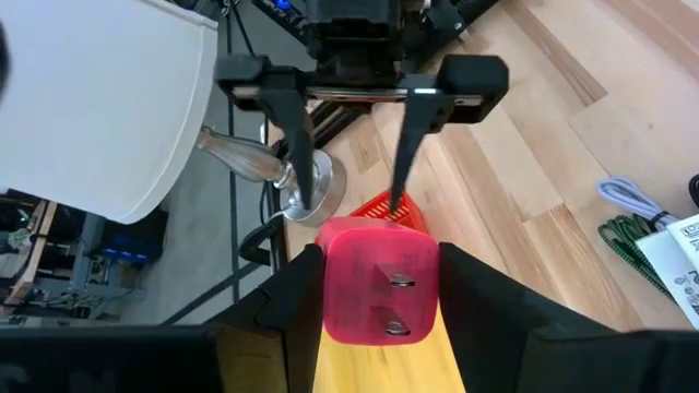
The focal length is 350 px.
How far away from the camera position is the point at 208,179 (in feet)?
9.85

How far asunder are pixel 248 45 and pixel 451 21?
3151 millimetres

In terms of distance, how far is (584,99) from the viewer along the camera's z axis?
0.36 metres

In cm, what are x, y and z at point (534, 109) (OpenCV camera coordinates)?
(20.6, -10.2, 39.6)

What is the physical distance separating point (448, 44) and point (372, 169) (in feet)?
0.70

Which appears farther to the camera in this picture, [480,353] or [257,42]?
[257,42]

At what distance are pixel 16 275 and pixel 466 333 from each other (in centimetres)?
378.0

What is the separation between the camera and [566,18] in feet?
1.33

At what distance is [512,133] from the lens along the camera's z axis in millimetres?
404

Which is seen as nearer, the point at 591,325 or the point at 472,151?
the point at 591,325

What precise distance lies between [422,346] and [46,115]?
0.42m

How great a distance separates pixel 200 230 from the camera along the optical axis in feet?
9.14

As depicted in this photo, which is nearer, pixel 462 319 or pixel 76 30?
pixel 462 319

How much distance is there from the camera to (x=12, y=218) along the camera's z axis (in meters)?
2.89

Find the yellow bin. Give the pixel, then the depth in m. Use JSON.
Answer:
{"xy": [376, 369], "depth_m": 0.424}

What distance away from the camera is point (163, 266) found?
120.00 inches

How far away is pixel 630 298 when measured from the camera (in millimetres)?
289

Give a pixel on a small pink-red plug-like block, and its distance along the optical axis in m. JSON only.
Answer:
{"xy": [380, 289], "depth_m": 0.097}

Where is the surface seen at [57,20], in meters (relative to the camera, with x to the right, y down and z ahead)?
(-0.232, -0.142, 0.276)
